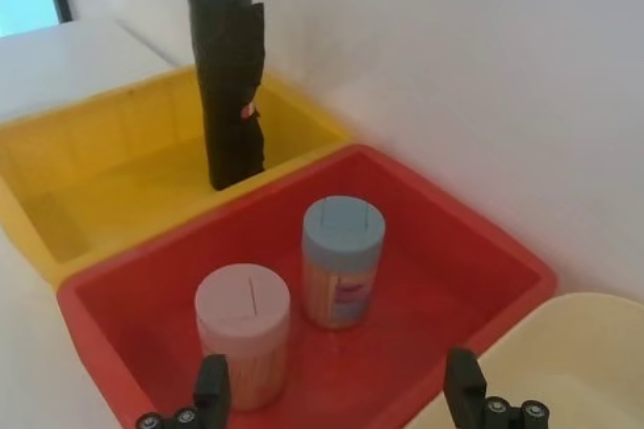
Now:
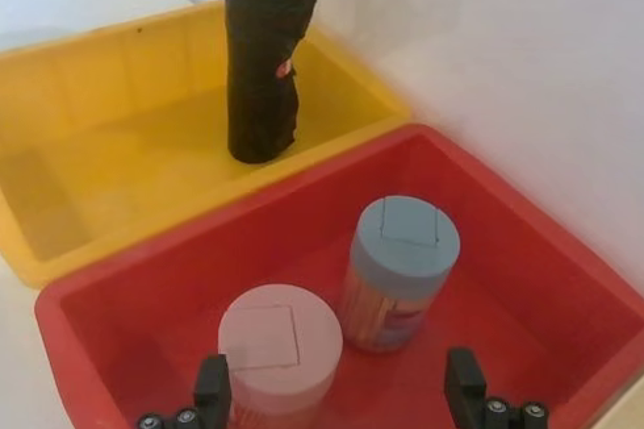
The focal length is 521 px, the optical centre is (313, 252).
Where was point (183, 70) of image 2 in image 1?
[169, 122]
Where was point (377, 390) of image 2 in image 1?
[338, 358]
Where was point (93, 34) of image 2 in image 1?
[94, 98]
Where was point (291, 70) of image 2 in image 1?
[254, 112]
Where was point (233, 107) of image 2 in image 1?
[209, 145]
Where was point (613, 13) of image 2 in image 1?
[480, 43]
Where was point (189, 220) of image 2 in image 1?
[174, 227]
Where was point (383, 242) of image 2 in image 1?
[323, 229]
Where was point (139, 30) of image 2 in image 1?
[131, 92]
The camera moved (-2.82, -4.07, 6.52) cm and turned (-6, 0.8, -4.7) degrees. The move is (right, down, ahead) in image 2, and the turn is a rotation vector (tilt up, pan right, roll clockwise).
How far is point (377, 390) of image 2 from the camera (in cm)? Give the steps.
Same point in image 1: (338, 358)
Lens distortion: small
Without the rotation = (338, 358) rotated by (6, -0.8, 4.7) degrees = (324, 304)
Shift in y = 304 - 390 = -86 px
Pixels from centre = 304 - 252 = 52 px
Depth = (focal length * move down - pixels from centre * move ahead) / shift = (521 * (-4.07) - 52 * 6.52) / (-86) = (-2120.47 - 339.04) / (-86) = -2459.51 / (-86) = 28.6 cm
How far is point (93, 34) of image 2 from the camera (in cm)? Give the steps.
Same point in image 1: (94, 98)
Lens distortion: small
Without the rotation = (94, 98) rotated by (6, -0.8, 4.7) degrees = (93, 17)
Shift in y = 17 - 34 = -17 px
Pixels from centre = 17 - 252 = -235 px
Depth = (focal length * move down - pixels from centre * move ahead) / shift = (521 * (-4.07) - (-235) * 6.52) / (-17) = (-2120.47 - (-1532.2)) / (-17) = -588.27 / (-17) = 34.6 cm
